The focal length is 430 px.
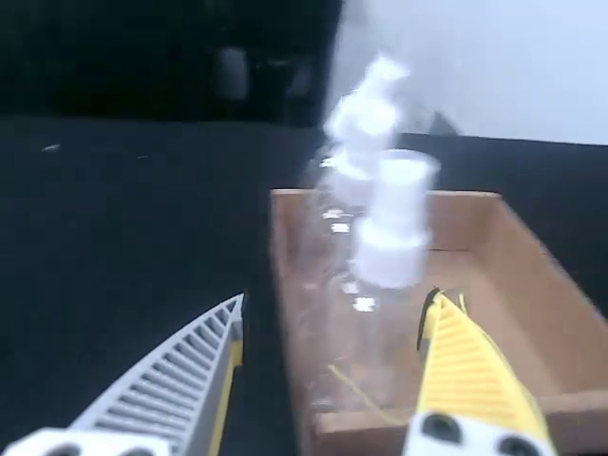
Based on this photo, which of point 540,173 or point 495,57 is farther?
point 495,57

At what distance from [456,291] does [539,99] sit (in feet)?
3.008

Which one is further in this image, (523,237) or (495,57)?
(495,57)

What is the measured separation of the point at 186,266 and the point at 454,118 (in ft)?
4.127

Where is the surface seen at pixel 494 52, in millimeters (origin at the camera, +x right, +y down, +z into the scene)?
(532, -451, 1146)

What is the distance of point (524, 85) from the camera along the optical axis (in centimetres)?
105.2

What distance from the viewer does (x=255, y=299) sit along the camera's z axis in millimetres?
265

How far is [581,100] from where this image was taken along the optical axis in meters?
0.896

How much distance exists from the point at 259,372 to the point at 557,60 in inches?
40.93

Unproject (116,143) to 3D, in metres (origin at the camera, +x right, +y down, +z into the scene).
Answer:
(-0.155, -0.070, 0.380)

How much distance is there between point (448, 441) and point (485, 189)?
1.213 feet

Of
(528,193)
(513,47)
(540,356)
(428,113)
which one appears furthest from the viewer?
(428,113)

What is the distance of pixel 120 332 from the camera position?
237 millimetres

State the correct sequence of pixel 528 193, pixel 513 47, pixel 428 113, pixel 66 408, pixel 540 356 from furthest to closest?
1. pixel 428 113
2. pixel 513 47
3. pixel 528 193
4. pixel 540 356
5. pixel 66 408

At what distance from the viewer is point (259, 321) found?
25.3cm

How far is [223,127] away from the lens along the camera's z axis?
1.385 ft

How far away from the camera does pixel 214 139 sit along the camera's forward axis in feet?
1.324

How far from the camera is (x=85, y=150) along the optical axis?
0.367 metres

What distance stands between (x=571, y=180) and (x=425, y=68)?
1.159 meters

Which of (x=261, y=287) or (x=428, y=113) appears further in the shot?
(x=428, y=113)

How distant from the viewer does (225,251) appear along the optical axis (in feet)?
0.963

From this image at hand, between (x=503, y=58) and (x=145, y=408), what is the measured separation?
126.6cm

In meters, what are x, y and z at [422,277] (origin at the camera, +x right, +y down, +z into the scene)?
(0.090, 0.038, 0.300)
